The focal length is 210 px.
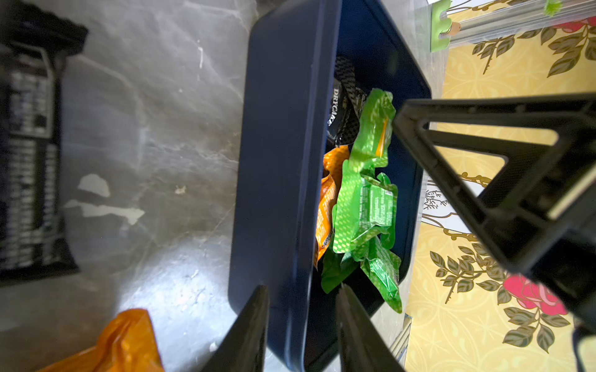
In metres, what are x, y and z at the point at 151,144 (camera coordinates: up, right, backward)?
(0.015, -0.066, -0.092)

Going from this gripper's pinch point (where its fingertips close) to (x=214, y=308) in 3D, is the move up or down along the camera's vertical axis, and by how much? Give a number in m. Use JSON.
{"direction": "down", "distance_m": 0.022}

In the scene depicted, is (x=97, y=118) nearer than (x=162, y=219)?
Yes

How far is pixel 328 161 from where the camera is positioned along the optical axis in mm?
167

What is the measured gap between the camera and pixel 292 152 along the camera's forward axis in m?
0.09

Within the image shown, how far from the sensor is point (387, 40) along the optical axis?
0.14m

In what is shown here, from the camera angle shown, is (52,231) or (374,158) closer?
(52,231)

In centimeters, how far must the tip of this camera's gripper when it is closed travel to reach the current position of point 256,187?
5.5

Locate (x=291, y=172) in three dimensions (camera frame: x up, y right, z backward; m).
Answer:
(0.004, -0.003, -0.092)

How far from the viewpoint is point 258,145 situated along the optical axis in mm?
110

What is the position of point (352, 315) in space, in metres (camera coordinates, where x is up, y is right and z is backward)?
(-0.045, 0.019, -0.073)

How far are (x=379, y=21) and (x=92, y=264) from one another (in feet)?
0.59

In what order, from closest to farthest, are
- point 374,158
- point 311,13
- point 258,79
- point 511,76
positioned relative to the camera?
point 311,13 < point 258,79 < point 374,158 < point 511,76

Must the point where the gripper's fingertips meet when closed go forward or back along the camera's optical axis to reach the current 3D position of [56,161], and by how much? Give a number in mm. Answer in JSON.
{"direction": "back", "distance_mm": 31}

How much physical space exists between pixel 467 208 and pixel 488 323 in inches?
23.89

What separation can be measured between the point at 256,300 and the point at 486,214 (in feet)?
0.32

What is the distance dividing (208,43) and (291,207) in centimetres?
8.8

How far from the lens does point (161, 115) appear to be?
94mm

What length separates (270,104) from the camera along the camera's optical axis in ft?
0.34

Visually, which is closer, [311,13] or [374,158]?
[311,13]

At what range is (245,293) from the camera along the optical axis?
116mm

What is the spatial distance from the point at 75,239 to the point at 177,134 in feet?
0.17

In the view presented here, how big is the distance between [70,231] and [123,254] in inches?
0.77

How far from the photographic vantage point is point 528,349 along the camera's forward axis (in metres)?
0.43

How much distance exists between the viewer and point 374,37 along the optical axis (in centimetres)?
13.6

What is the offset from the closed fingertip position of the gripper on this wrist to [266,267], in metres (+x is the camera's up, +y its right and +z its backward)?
(0.010, -0.017, -0.008)

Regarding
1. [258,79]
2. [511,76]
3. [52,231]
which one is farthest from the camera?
[511,76]
